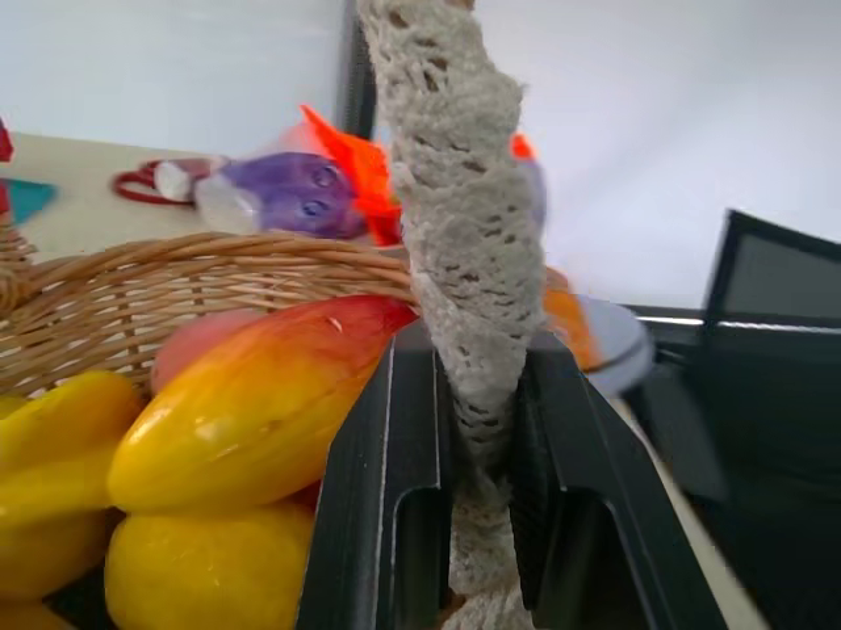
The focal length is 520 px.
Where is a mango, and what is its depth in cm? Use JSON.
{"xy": [234, 436], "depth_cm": 12.6}
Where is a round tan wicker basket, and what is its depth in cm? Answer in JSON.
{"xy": [97, 311], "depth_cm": 21.6}
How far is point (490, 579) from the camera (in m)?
0.09
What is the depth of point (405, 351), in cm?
7.2
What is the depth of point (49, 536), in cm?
13.5
